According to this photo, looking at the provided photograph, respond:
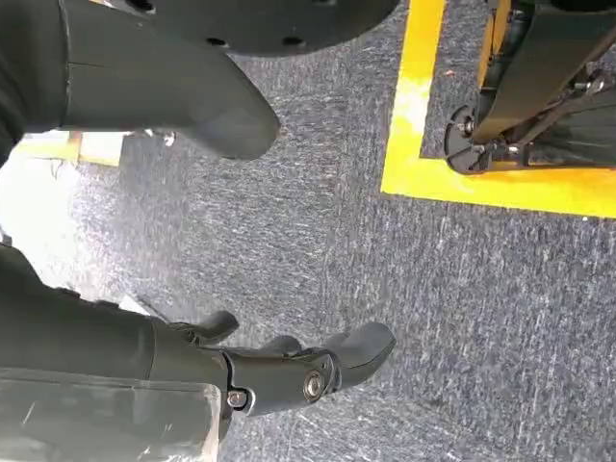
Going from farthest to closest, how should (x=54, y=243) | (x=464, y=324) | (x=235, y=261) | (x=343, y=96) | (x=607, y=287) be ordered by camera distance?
(x=54, y=243) → (x=235, y=261) → (x=343, y=96) → (x=464, y=324) → (x=607, y=287)

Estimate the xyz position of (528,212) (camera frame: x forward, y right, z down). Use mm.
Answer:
(553, 283, -24)

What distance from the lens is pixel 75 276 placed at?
169.5 cm

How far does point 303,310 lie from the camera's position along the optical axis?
0.809 meters

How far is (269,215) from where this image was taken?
2.940 ft

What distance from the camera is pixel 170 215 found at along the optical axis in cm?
118.2

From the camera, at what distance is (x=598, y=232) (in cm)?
50.3

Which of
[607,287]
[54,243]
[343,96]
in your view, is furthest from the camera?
[54,243]

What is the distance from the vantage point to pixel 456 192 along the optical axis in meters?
0.620

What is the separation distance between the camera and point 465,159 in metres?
0.599

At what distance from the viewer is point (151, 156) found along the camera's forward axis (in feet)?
4.191

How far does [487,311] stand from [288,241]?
1.322ft

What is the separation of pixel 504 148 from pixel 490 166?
0.110 ft

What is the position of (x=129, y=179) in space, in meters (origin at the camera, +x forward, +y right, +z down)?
(1.380, -0.609, -0.175)

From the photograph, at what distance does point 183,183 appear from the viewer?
114.0 cm

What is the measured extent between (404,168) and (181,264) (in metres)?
0.699

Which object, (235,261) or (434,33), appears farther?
(235,261)

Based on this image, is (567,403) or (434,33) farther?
(434,33)

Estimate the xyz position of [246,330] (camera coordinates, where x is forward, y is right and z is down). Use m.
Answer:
(0.923, -0.138, 0.223)

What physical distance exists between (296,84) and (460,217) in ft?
1.466

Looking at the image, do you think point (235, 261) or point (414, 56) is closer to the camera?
point (414, 56)

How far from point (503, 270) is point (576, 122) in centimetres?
19.8

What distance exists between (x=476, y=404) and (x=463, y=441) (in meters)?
0.058
